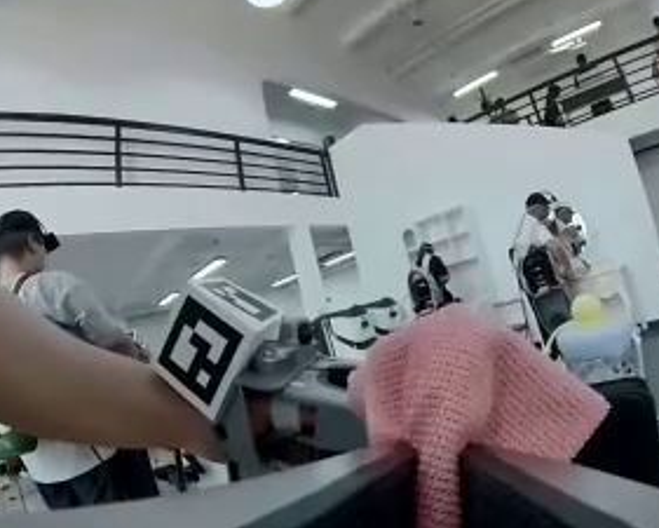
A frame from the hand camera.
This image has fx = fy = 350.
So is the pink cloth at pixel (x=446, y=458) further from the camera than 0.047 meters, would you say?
yes

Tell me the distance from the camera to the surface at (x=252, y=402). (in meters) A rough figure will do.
about 0.2 meters

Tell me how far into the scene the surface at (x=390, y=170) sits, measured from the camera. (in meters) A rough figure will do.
about 4.7 meters

